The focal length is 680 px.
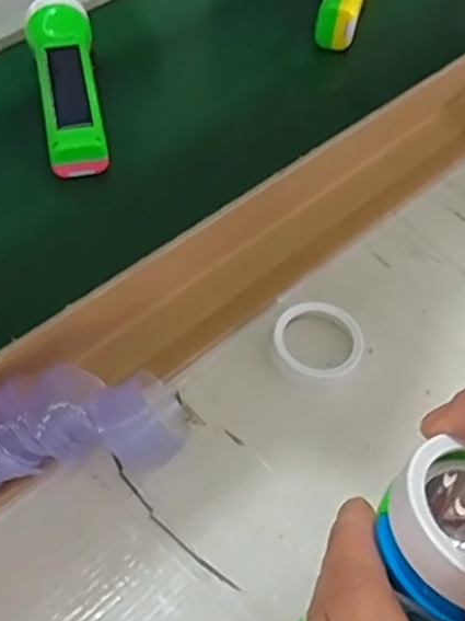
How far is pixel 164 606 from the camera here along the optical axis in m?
0.32

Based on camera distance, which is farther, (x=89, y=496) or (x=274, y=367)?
(x=274, y=367)

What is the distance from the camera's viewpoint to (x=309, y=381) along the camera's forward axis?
0.40m

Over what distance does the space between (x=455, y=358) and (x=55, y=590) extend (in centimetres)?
26.7

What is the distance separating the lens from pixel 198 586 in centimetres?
33.0

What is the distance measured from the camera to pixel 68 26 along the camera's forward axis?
552 millimetres

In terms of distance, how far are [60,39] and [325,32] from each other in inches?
8.89

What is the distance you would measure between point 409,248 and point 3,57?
14.54 inches

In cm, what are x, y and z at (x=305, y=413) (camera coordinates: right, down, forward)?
(4.2, 5.9, 39.1)

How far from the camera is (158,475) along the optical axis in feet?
1.18

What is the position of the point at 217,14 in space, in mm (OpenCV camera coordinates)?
(-15, -270, 642)

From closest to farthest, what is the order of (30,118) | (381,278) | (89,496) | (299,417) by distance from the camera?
(89,496)
(299,417)
(381,278)
(30,118)

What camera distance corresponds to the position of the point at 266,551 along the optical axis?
1.126 feet

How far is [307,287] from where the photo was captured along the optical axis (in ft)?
1.45

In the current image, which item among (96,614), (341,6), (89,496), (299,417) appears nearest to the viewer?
(96,614)

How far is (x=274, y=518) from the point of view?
0.35 meters

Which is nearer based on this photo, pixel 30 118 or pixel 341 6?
pixel 30 118

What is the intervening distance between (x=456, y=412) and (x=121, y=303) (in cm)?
21.2

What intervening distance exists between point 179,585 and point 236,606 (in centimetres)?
3.0

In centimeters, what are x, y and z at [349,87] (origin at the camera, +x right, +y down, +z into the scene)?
(10.3, -19.8, 62.9)

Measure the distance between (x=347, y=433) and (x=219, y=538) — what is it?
0.10m

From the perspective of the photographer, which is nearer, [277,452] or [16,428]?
[16,428]

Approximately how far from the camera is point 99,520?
1.127 ft
